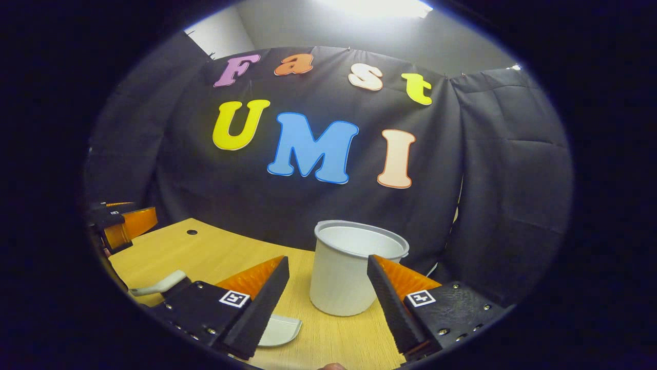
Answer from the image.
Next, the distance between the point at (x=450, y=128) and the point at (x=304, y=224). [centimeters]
Estimated: 87.2 cm.

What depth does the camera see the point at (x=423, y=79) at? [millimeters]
The point at (x=423, y=79) sits about 614 mm away.

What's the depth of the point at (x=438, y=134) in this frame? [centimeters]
62.1 cm, roughly.

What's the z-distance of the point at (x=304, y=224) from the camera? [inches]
26.2 in from the camera.

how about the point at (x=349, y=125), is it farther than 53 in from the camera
no

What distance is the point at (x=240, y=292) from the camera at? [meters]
About 0.071 m from the camera.

